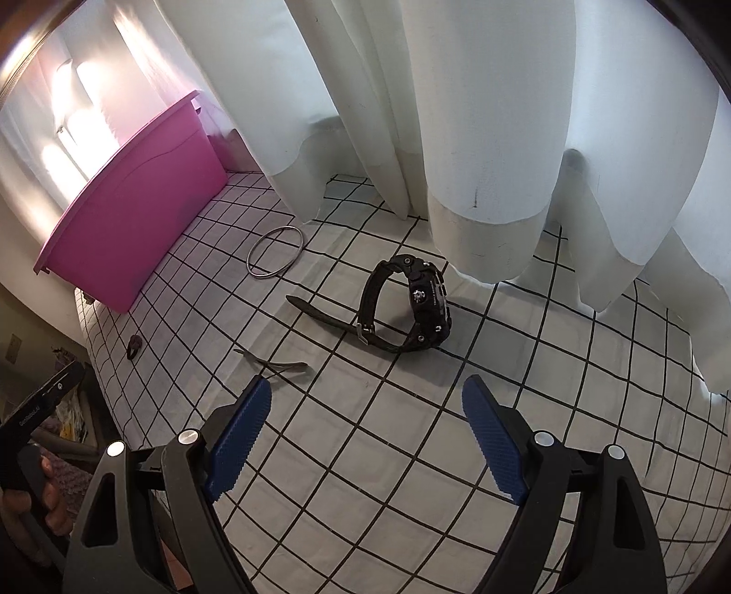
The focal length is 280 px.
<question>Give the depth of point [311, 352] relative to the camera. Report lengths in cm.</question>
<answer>22.5 centimetres</answer>
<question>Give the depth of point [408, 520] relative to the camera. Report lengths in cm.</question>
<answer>14.9 centimetres</answer>
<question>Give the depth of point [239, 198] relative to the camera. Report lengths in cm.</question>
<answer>37.6 centimetres</answer>
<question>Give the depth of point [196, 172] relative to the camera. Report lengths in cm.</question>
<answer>34.9 centimetres</answer>
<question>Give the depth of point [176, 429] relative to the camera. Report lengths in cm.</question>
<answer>21.5 centimetres</answer>
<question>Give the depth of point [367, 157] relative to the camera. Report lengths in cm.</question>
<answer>22.0 centimetres</answer>
